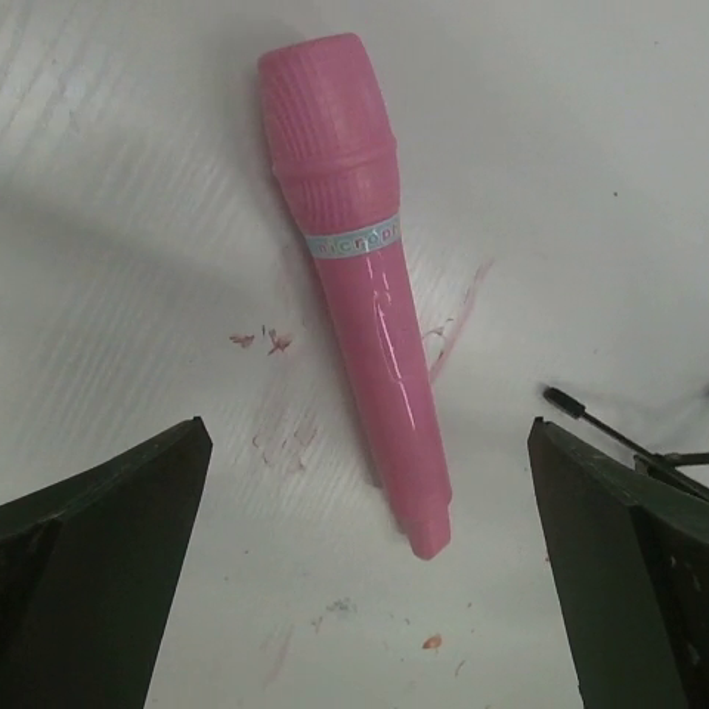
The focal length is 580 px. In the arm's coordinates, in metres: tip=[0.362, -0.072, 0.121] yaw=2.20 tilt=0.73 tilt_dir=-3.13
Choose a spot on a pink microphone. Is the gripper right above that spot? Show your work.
Pink microphone: pixel (331, 139)
Where the gripper would land: (258, 340)
Error right in the picture ≈ 0.017 m
Error up in the picture ≈ 0.076 m
Picture right, in the arm's axes = (cos(yaw), sin(yaw)) = (cos(2.20), sin(2.20)) = (-0.589, 0.808)
Picture up, in the arm's axes = (-sin(yaw), cos(yaw)) = (-0.808, -0.589)
Move = error right × picture right + error up × picture up = 0.017 × (-0.589, 0.808) + 0.076 × (-0.808, -0.589) = (-0.071, -0.031) m
Goal = tip + move = (0.362, -0.072) + (-0.071, -0.031) = (0.291, -0.103) m
Distance to move = √((-0.071)² + (-0.031)²) = 0.077 m
Lined up (within 0.02 m)? 0.077 ≥ 0.02, so no
